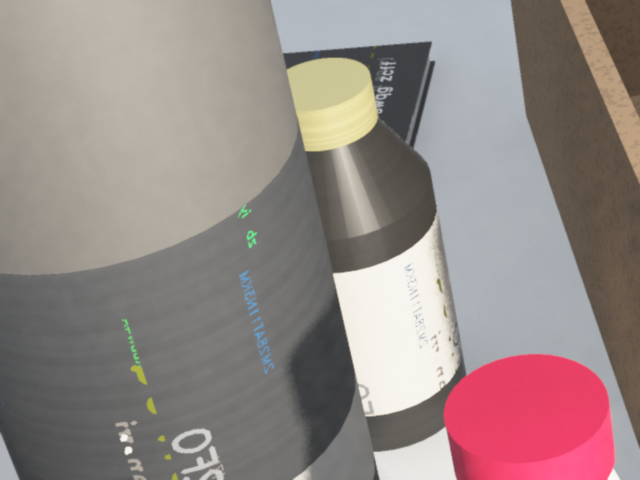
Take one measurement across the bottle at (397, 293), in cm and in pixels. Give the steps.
Physical size ≈ 12.2 cm
Opposite edges: (344, 58), (430, 436)
Size in the image = √((430 - 344)² + (436 - 58)²) = 388 px
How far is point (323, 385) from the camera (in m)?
0.370
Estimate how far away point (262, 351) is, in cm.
34.9
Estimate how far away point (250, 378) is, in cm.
34.9
